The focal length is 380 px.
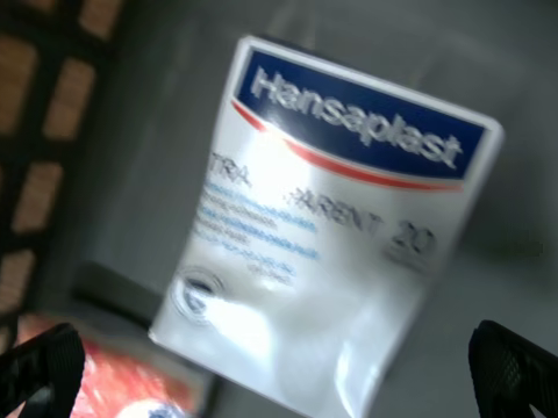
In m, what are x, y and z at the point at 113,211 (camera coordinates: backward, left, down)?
(-0.149, 0.066, 0.001)

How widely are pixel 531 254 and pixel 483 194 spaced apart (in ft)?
0.089

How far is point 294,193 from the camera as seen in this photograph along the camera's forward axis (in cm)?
11.7

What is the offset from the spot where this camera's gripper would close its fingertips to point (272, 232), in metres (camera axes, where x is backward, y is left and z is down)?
(-0.025, 0.001, -0.026)

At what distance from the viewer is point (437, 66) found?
0.121 m

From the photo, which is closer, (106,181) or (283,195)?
(283,195)

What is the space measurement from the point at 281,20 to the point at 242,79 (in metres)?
0.030

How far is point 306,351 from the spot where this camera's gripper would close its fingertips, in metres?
0.035

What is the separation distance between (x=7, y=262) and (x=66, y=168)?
3.9cm

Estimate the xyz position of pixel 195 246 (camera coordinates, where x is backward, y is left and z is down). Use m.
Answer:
(-0.125, 0.027, 0.013)

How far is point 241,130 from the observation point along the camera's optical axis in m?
0.117

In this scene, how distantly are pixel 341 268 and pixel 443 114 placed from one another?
0.054 meters

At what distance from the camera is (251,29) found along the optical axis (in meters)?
0.129

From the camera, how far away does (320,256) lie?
0.391 ft

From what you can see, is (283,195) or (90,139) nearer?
(283,195)

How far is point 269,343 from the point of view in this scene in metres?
0.126

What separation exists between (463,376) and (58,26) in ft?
0.585

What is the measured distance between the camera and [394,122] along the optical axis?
109 mm

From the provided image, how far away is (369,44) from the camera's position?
0.123 meters

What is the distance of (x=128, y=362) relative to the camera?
0.134m

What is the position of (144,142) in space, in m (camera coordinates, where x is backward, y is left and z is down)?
(-0.142, 0.051, -0.025)

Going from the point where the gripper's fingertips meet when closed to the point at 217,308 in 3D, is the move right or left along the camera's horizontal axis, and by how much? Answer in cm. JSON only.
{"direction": "left", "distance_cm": 2.0}

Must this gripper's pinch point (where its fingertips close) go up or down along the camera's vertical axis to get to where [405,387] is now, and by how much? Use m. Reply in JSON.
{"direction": "down", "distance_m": 0.034}

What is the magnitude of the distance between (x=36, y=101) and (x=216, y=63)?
0.058 meters

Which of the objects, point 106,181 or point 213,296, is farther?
point 106,181
